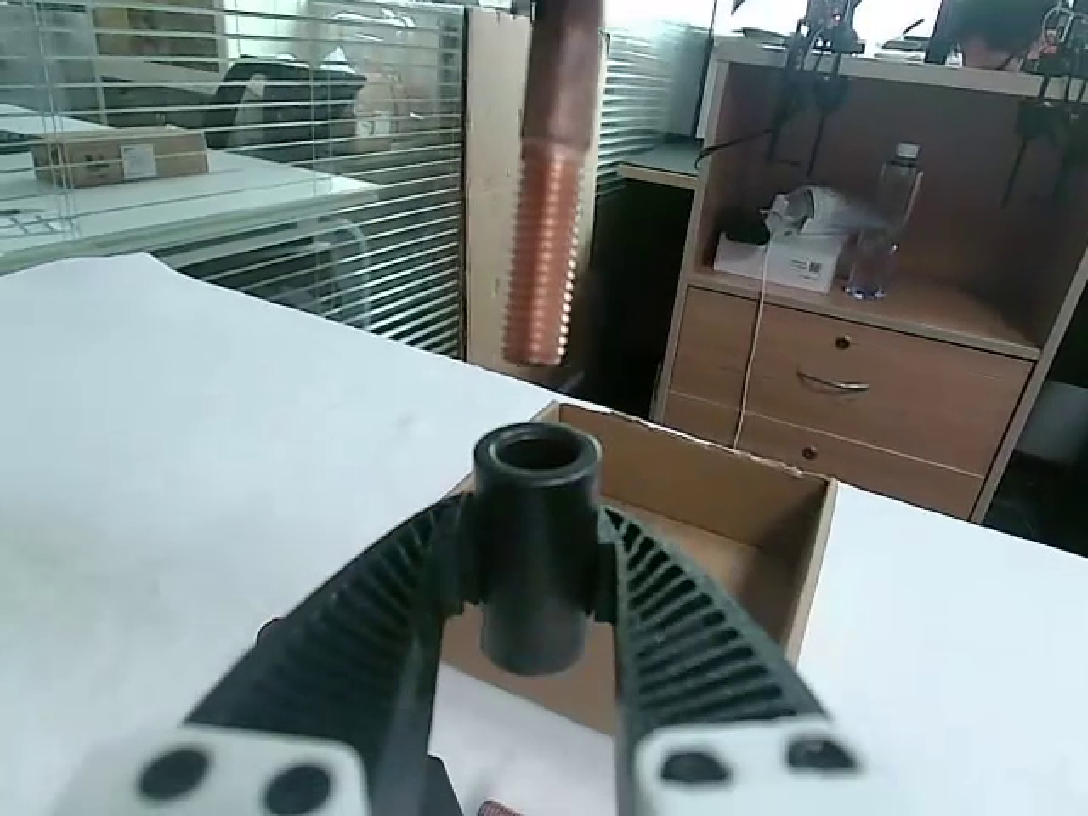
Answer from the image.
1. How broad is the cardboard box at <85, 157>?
5.5 centimeters
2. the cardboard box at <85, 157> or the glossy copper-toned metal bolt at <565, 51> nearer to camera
the glossy copper-toned metal bolt
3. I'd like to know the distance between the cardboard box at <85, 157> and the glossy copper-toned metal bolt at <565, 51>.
93.0 centimeters
